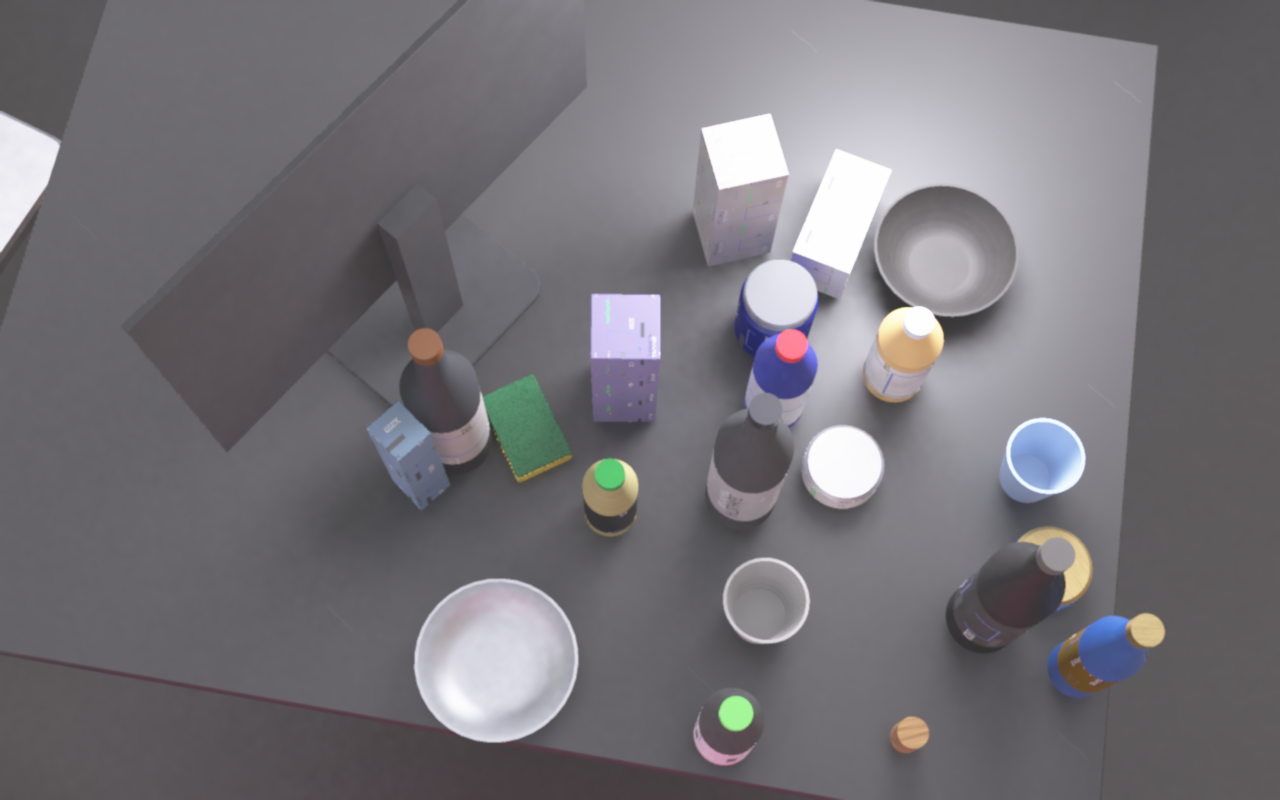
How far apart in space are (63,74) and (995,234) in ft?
6.10

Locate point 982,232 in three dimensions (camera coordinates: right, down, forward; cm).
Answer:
(38.6, -18.9, 176.2)

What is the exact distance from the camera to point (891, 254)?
175.5cm

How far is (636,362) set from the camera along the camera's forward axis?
4.995 feet

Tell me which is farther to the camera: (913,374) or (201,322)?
(913,374)

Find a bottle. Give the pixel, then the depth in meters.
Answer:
(784, 373), 1.561 meters

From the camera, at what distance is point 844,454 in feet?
5.44

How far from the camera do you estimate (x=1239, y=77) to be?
9.444 feet

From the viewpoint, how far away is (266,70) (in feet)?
6.02

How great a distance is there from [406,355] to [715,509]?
14.97 inches

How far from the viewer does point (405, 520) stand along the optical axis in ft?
5.47

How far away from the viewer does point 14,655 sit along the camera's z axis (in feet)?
5.32

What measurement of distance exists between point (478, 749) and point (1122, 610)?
1070mm

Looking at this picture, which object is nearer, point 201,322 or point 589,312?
point 201,322

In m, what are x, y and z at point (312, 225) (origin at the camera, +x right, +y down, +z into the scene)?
(-0.286, -0.152, 1.366)

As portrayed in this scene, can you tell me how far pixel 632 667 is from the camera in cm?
162.0

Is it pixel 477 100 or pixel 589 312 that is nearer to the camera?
pixel 477 100

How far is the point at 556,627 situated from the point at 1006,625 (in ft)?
1.48
